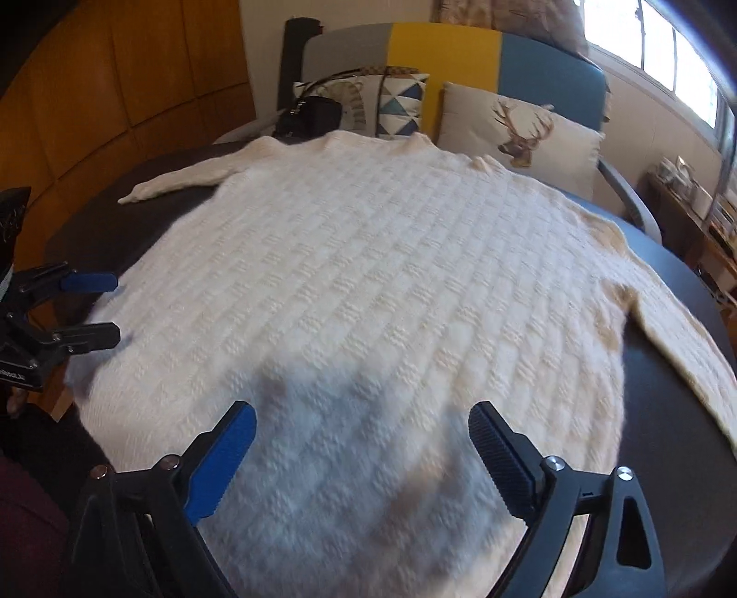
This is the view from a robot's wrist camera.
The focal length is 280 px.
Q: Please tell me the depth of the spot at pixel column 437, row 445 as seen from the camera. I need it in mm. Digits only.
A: 127
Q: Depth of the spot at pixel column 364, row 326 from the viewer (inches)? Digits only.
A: 6.8
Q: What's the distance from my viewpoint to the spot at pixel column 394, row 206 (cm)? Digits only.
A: 26.2
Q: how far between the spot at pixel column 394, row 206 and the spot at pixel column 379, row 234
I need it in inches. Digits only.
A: 2.0
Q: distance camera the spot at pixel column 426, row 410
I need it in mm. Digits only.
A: 138
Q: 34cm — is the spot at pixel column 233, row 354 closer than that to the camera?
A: yes
